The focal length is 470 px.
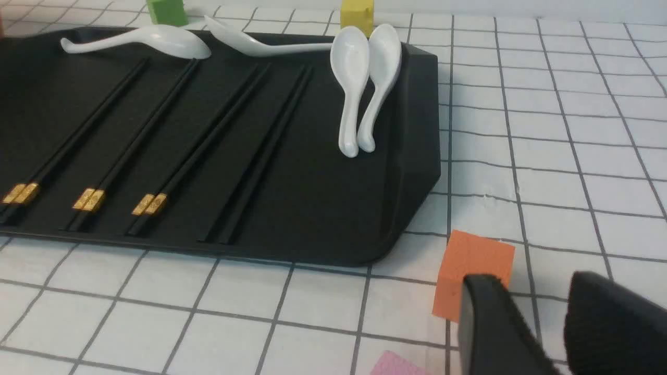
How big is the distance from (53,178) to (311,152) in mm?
208

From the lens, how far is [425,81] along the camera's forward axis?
1.321 ft

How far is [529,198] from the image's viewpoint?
0.334m

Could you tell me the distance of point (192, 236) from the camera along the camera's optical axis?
12.68 inches

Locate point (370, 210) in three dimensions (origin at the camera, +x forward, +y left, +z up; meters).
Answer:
(0.330, -0.019, -0.010)

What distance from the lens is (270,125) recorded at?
416 mm

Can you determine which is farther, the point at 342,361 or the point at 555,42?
the point at 555,42

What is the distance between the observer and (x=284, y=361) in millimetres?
251

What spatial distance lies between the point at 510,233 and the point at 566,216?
0.043 m

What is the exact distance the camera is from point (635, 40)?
0.500 metres

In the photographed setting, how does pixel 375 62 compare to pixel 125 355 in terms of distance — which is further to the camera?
pixel 375 62

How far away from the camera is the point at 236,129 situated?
41.8cm

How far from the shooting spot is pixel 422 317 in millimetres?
264

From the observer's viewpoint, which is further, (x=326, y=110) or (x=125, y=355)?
(x=326, y=110)

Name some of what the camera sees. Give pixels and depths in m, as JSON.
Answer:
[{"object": "small orange cube", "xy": [472, 260], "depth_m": 0.254}]

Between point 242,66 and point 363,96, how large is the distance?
14.7 cm

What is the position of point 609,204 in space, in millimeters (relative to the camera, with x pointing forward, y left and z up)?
(326, -182, -6)

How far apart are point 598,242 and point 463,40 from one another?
30.2 cm
